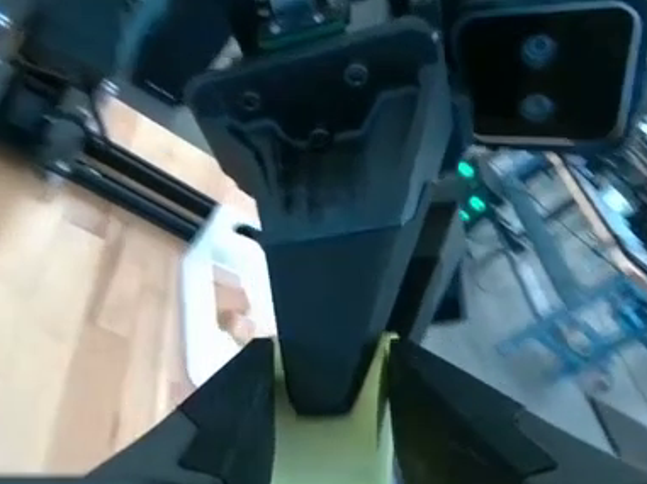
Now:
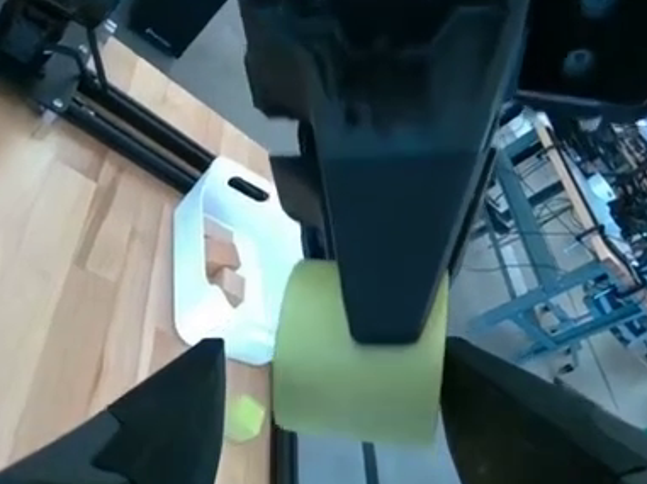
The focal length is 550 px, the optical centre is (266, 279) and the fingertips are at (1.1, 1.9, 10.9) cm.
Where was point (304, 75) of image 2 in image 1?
[250, 169]
